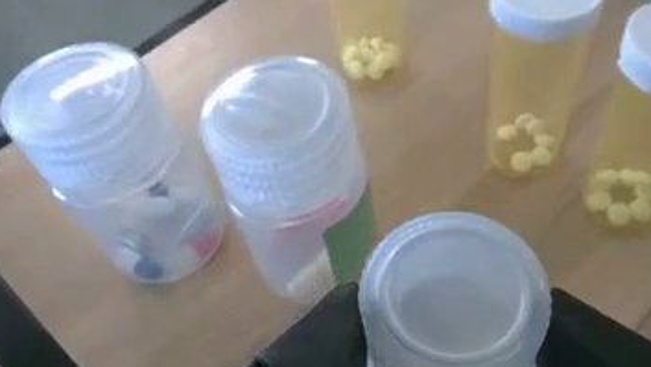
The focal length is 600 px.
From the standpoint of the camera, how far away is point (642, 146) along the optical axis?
0.459 ft

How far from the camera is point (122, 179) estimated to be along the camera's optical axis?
0.141 meters

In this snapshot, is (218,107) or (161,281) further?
(161,281)

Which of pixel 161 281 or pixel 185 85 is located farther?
pixel 185 85

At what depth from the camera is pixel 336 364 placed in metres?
0.074

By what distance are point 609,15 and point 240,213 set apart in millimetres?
163

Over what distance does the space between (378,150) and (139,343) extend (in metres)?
0.091

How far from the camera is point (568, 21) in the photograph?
133mm

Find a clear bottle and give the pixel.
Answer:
(447, 338)

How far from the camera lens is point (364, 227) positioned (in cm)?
14.7

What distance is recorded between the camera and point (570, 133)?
18.4 centimetres

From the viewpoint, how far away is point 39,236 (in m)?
0.194

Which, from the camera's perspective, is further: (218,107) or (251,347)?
(251,347)

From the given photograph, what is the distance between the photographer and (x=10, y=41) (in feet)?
6.664

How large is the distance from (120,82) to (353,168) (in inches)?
2.16

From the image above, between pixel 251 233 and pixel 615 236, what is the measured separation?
10.0 cm

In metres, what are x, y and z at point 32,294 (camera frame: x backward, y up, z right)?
(-0.182, -0.032, -0.083)

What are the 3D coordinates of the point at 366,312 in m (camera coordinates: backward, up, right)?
(-0.096, -0.021, 0.007)
